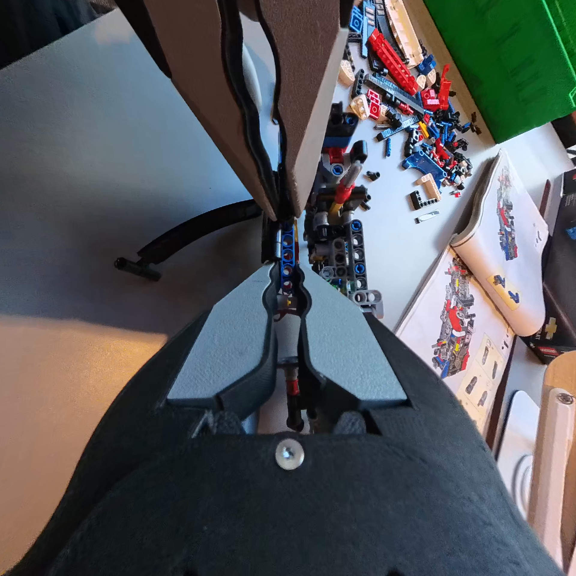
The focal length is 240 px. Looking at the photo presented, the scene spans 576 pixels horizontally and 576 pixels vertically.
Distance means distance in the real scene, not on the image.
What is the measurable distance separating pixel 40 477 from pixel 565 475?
44.3 centimetres

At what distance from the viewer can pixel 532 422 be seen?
1.202ft

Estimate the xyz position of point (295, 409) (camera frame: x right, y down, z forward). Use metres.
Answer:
(0.004, 0.068, 0.136)

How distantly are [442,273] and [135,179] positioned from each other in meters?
0.345

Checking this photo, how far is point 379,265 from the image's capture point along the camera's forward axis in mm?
274

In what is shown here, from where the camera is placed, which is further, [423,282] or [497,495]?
[423,282]

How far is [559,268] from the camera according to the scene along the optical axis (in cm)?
43.4

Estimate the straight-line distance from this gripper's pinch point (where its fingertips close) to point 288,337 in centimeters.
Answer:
8.6

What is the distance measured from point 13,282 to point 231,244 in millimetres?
134

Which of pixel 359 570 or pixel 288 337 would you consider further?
pixel 288 337

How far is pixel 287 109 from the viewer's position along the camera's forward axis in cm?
8.7

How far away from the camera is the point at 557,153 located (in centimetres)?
55.2

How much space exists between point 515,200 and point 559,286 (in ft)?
0.548

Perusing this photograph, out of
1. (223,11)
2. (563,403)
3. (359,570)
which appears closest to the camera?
(359,570)

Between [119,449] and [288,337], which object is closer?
[119,449]

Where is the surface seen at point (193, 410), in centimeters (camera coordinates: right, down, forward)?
(-2.4, 3.1, 6.2)

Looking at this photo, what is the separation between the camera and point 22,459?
0.448 ft

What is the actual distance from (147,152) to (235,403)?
0.201 m

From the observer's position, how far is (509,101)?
1.238 feet

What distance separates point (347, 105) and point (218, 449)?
34.8cm

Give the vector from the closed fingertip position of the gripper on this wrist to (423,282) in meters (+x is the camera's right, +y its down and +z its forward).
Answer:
(0.170, 0.007, 0.151)

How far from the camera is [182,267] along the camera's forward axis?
7.28 inches

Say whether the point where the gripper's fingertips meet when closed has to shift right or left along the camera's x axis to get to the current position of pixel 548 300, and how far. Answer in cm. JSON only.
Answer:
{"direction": "right", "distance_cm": 44.8}

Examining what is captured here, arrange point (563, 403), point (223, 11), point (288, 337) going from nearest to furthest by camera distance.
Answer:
point (223, 11)
point (288, 337)
point (563, 403)

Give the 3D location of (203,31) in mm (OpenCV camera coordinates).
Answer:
(-27, -83, 78)

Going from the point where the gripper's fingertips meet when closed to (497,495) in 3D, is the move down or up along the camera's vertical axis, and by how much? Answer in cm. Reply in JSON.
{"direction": "down", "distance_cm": 5.5}

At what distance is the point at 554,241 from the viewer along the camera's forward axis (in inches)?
18.65
